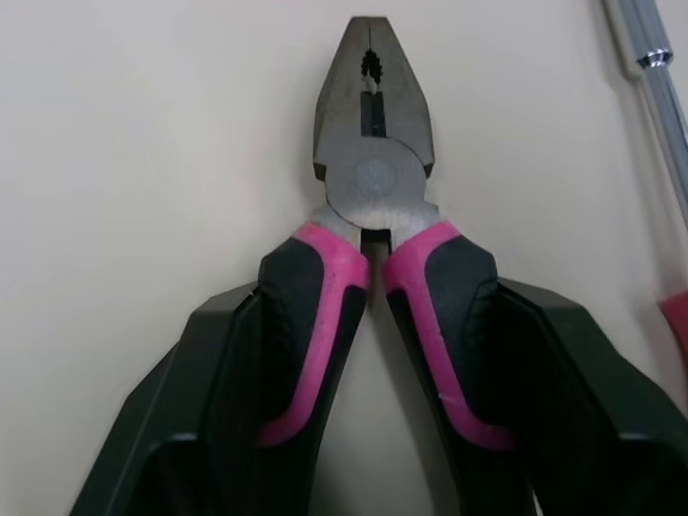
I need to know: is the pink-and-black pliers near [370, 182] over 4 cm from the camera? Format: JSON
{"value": true}

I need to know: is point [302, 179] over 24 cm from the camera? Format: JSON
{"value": false}

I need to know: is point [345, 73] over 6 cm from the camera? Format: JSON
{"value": true}

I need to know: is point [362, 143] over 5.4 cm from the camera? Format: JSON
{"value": true}

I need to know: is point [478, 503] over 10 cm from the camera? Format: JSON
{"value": false}

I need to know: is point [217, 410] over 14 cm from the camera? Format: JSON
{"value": false}

